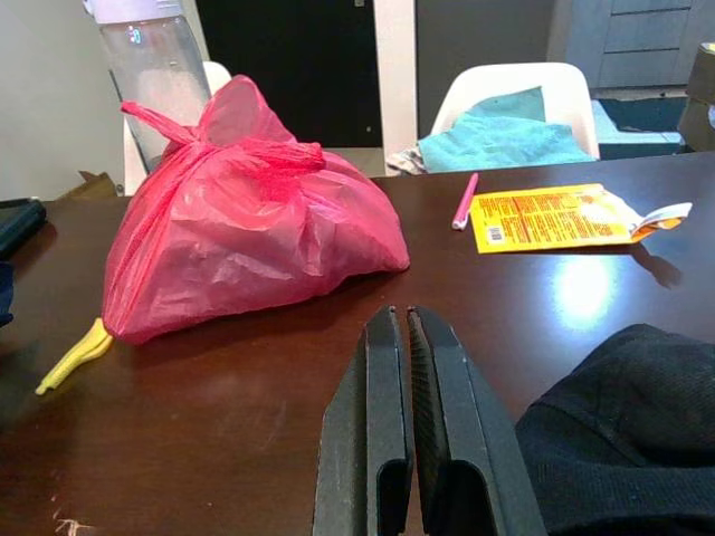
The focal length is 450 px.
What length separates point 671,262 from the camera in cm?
32.6

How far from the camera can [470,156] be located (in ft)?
2.478

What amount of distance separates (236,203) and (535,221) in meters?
0.256

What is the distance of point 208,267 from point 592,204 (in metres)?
0.332

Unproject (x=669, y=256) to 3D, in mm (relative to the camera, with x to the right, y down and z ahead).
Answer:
(232, -5, 334)

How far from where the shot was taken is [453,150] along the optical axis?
30.32 inches

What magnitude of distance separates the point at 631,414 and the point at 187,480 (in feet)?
0.677

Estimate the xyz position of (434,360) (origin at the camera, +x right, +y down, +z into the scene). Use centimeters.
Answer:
(1.4, 1.8, 8.4)

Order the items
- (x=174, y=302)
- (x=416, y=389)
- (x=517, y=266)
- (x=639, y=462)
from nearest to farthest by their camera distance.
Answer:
(x=416, y=389), (x=639, y=462), (x=174, y=302), (x=517, y=266)

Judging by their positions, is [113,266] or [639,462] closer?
[639,462]

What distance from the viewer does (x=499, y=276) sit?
0.338m

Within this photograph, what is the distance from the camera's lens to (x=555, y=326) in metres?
0.287

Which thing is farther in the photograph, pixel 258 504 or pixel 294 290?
pixel 294 290

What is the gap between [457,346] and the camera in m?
0.087

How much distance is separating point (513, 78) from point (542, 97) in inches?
3.08

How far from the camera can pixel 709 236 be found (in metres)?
0.348

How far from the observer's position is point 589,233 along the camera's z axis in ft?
1.200
